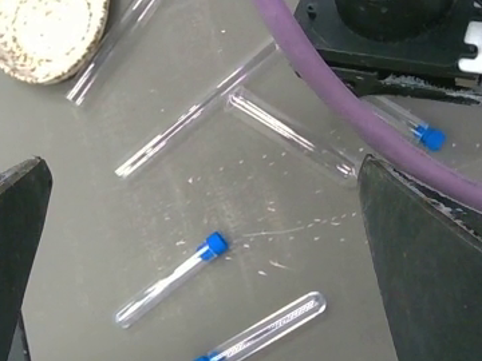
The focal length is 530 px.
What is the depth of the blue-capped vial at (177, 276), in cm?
33.5
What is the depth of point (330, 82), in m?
0.180
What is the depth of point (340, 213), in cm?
33.1
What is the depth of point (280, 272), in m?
0.325
